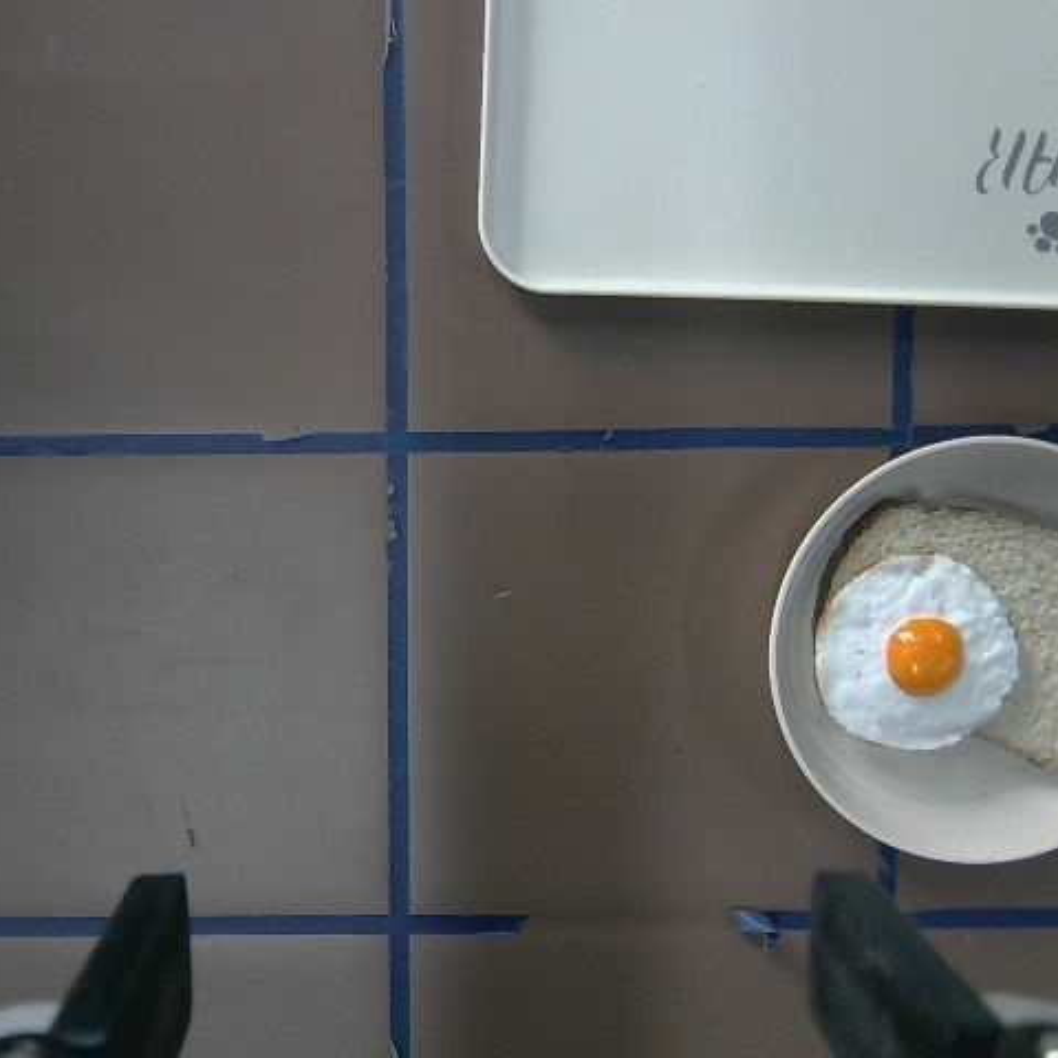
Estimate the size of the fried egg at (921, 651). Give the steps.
Physical size ≈ 9.2 cm
Edges: (816, 651), (1017, 651)
Apparent size = 1017 - 816 = 201 px
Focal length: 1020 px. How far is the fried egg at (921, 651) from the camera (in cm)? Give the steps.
Distance from the camera = focal length * physical size / apparent size = 1020 * 9.2 / 201 = 46.7 cm
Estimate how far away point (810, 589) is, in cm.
48.7
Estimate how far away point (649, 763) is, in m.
0.51
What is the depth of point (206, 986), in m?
0.52
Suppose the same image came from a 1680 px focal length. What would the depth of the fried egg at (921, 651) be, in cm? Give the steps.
Distance from the camera = focal length * physical size / apparent size = 1680 * 9.2 / 201 = 76.9 cm
